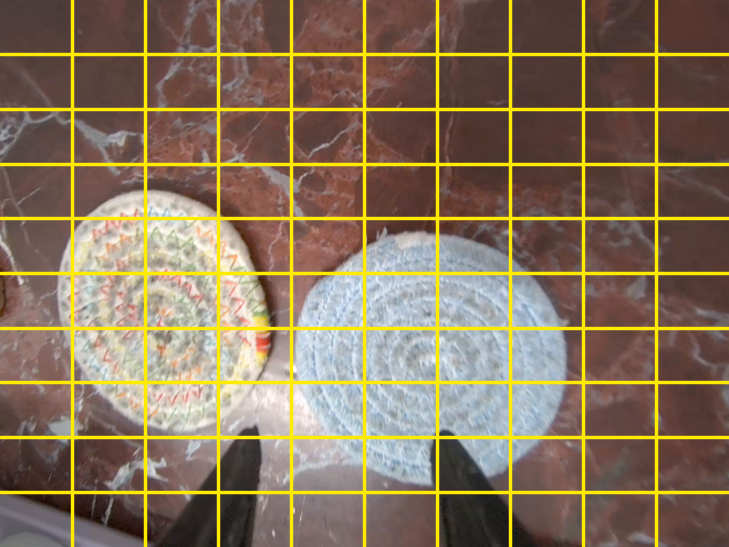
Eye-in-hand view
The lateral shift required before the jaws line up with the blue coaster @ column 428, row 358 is 3.8 cm to the right.
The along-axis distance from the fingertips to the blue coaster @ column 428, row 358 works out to 4.6 cm.
